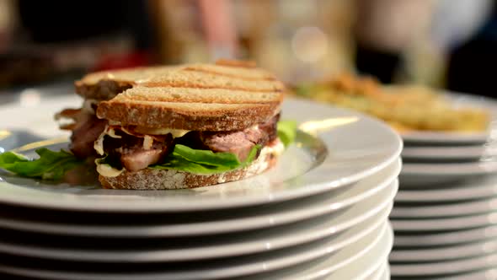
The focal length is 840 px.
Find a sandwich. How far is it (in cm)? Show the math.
Position in the image: (178, 125)
Edge pixels: (63, 128), (279, 116)
Size in the image = √((279 - 63)² + (128 - 116)²) = 216 px
Actual size ≈ 12.5 cm
Distance from the camera = focal length · actual size / size in the image = 840 · 12.5 / 216 = 48.6 cm
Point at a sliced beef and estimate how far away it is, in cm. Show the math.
Position in the image: (241, 138)
Edge pixels: (204, 144), (275, 131)
Size in the image = √((275 - 204)² + (144 - 131)²) = 72 px
Actual size ≈ 4.3 cm
Distance from the camera = focal length · actual size / size in the image = 840 · 4.3 / 72 = 50.2 cm
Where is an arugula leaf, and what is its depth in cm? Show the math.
Position in the image: (204, 160)
Edge pixels: (149, 166), (254, 158)
Size in the image = √((254 - 149)² + (166 - 158)²) = 105 px
Actual size ≈ 6.0 cm
Distance from the camera = focal length · actual size / size in the image = 840 · 6.0 / 105 = 48.0 cm
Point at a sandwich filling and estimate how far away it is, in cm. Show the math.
Position in the image: (157, 142)
Edge pixels: (72, 140), (277, 143)
Size in the image = √((277 - 72)² + (143 - 140)²) = 205 px
Actual size ≈ 11.8 cm
Distance from the camera = focal length · actual size / size in the image = 840 · 11.8 / 205 = 48.4 cm
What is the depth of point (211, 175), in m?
0.484
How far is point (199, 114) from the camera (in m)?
0.477
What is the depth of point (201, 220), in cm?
40.0
